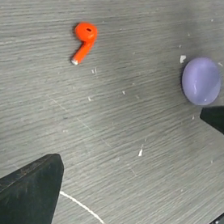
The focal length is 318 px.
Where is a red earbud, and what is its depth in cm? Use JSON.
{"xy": [84, 40], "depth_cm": 23.8}
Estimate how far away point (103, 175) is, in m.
0.265
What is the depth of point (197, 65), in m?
0.324
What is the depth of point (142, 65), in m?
0.288
